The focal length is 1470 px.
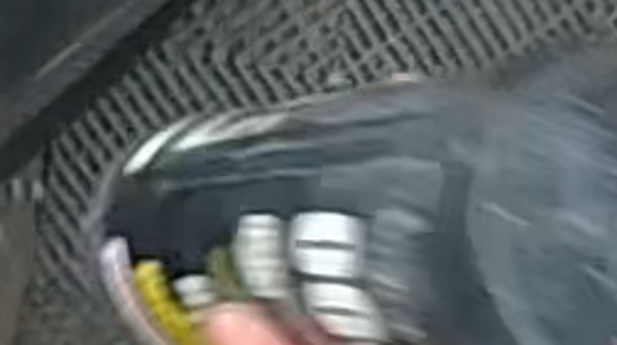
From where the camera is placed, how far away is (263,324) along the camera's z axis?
39.3cm

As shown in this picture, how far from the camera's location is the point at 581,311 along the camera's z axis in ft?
1.01

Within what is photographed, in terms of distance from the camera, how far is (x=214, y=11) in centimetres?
116.8

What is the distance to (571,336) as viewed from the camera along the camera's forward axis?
1.007 feet

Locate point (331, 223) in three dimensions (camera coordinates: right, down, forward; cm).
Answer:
(0.5, 1.2, 34.9)

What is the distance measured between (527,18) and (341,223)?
87.0 centimetres

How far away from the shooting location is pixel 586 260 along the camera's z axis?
1.020 ft

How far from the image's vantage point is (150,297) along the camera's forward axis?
450 millimetres

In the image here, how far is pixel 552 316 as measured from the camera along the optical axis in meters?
0.30

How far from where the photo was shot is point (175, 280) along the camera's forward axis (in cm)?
43.7

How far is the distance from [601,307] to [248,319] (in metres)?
0.11

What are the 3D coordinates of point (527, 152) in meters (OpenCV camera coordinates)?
(0.045, -0.004, 0.301)

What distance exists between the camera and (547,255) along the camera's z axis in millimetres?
305

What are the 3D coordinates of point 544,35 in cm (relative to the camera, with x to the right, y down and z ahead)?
(19.0, -11.1, 117.9)
